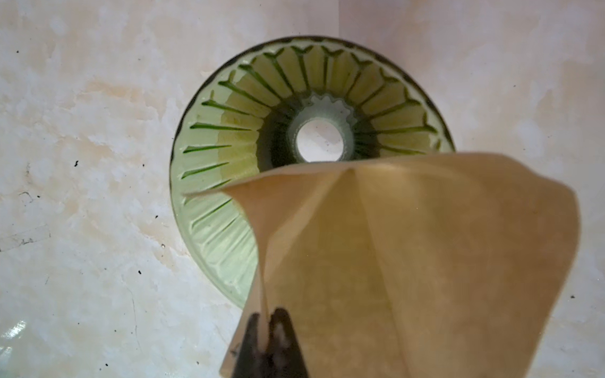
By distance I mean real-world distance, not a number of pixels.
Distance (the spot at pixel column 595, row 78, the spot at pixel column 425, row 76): 9.9 centimeters
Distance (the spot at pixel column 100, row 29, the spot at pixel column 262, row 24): 13.6 centimeters
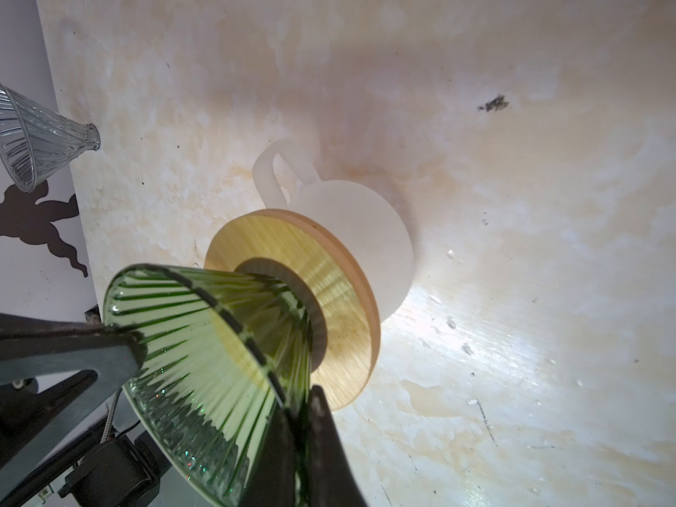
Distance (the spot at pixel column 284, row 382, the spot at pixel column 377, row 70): 17.3 centimeters
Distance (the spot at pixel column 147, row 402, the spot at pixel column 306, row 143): 17.7 centimeters
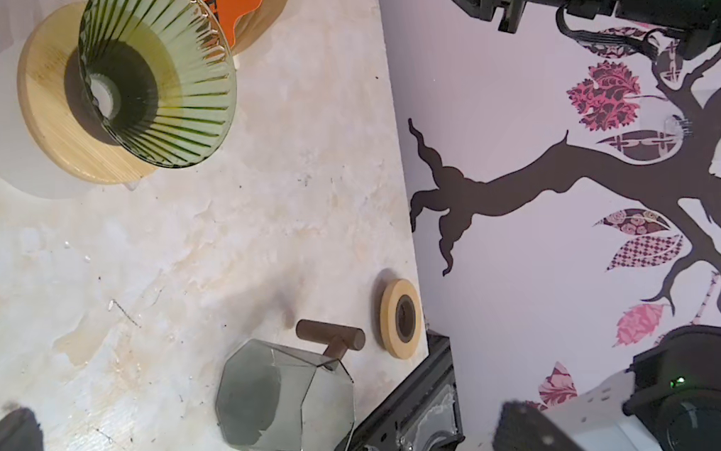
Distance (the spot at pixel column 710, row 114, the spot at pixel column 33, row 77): 73.1 centimeters
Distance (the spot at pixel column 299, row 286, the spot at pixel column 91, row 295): 25.0 centimeters
